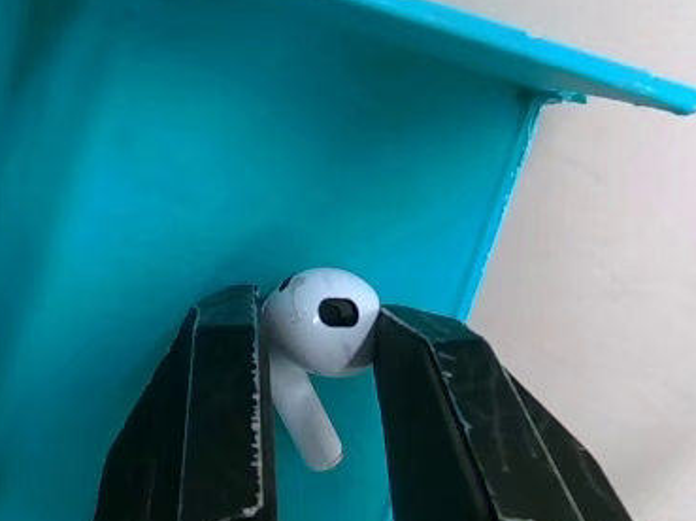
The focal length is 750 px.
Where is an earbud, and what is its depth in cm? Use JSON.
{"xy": [319, 319], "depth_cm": 9.6}
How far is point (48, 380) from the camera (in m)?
0.110
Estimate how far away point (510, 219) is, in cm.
12.2
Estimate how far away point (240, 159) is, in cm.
10.7
